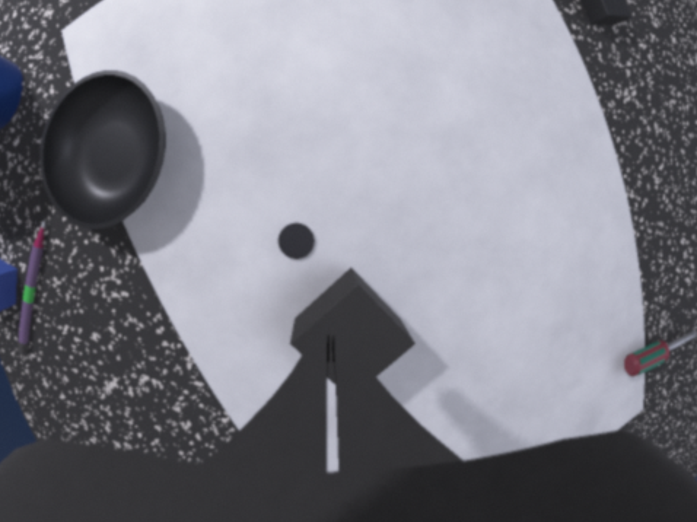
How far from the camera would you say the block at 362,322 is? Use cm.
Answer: 18.4 centimetres
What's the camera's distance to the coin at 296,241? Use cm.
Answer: 21.0 centimetres
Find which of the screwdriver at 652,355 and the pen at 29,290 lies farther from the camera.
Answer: The screwdriver
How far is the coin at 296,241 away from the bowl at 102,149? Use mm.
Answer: 142 millimetres
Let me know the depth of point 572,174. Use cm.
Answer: 21.8 centimetres
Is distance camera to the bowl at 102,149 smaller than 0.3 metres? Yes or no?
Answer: Yes
